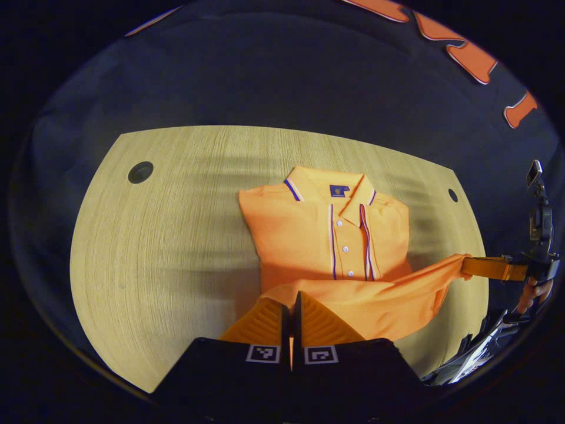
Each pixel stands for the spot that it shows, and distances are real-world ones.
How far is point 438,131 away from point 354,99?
0.273 metres

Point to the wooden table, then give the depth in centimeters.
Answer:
[162, 247], 24.6 centimeters

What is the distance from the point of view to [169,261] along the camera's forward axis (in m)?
0.237

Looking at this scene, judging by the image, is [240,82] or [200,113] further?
[200,113]

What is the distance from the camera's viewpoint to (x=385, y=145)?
441mm

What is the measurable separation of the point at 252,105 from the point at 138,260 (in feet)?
1.250

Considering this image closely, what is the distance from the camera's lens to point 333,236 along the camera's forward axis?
297 mm

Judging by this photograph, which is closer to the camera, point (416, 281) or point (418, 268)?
point (416, 281)

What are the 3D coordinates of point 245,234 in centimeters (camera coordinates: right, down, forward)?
(-5.7, 3.8, 28.2)

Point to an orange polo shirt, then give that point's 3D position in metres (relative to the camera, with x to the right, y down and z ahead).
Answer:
[321,235], at (0.062, 0.043, 0.294)

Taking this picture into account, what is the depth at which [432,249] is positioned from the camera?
12.64 inches

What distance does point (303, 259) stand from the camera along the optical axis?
0.271 meters

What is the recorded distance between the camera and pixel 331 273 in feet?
0.873

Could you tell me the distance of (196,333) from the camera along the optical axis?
0.626 feet

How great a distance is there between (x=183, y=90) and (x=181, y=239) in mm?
309

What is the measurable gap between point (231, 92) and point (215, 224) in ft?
0.898

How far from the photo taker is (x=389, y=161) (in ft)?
1.434

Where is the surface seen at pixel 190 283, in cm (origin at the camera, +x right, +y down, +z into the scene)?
(-13.3, 11.5, 22.9)

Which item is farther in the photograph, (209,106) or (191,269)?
(209,106)
